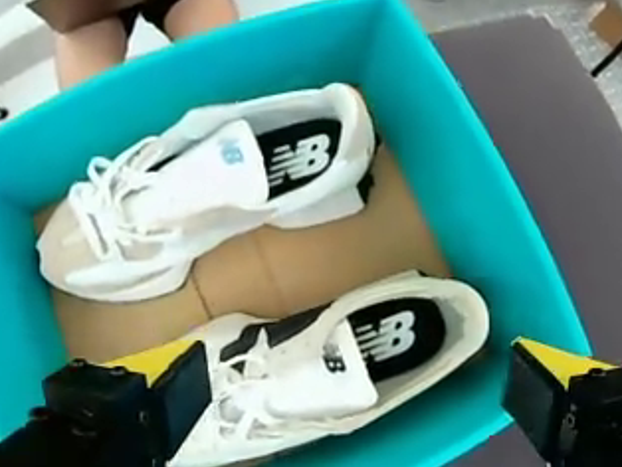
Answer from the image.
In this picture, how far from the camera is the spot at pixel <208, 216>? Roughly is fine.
25 cm

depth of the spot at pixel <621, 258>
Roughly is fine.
38 cm

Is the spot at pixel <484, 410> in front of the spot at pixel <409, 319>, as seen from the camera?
yes

